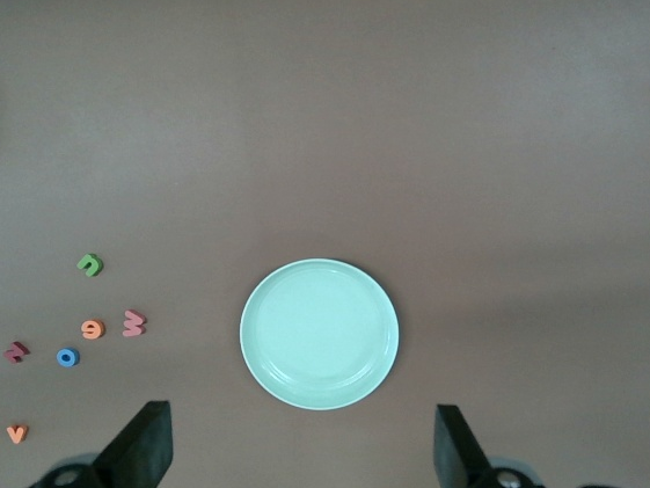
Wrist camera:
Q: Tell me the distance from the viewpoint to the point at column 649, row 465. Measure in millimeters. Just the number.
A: 580
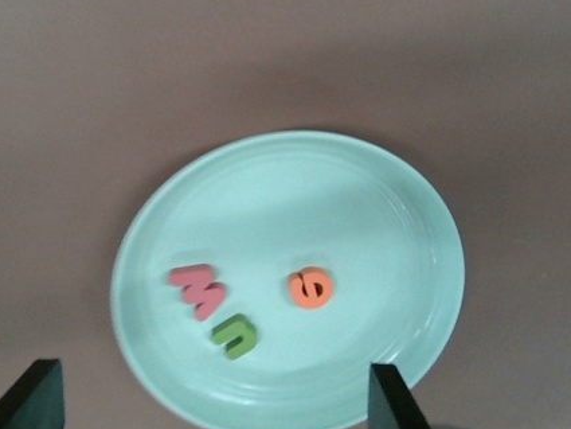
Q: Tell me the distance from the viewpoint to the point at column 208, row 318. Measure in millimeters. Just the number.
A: 311
